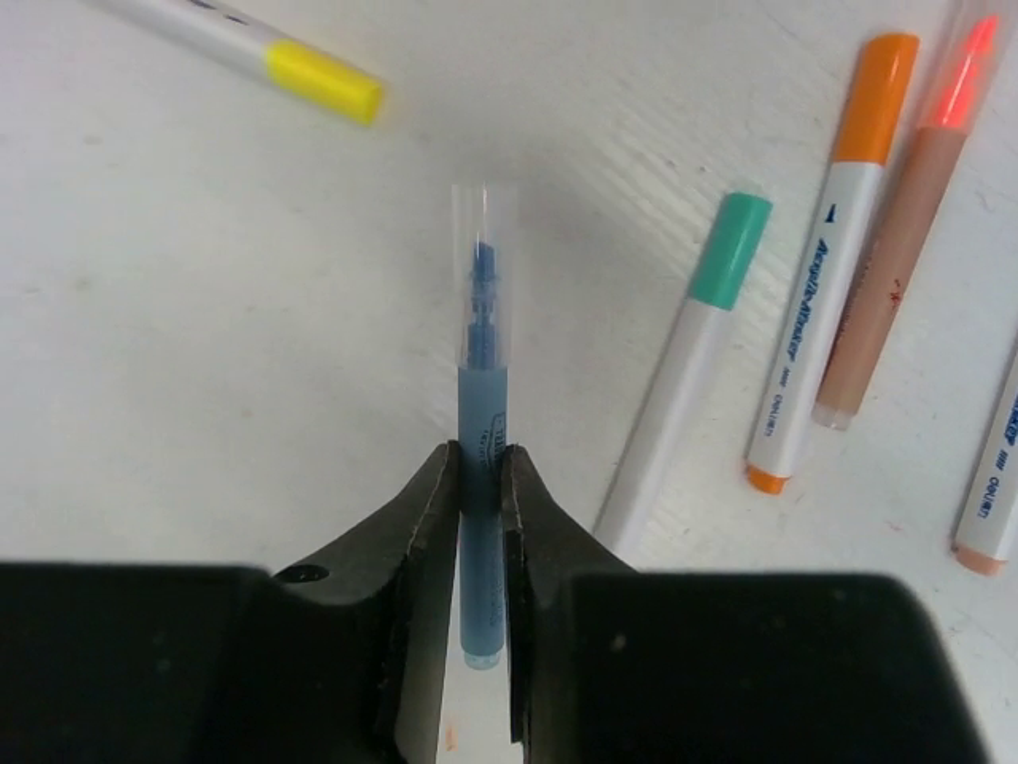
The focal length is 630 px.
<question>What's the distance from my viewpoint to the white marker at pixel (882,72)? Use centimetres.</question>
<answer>~15.2 centimetres</answer>
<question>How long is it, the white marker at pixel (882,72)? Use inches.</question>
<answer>~4.8 inches</answer>
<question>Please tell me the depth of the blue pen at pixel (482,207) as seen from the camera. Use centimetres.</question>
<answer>~17.5 centimetres</answer>
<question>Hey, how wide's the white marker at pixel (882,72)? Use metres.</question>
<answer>~0.012 metres</answer>
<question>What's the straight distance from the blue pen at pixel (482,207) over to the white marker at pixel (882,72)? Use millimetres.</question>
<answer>~106 millimetres</answer>
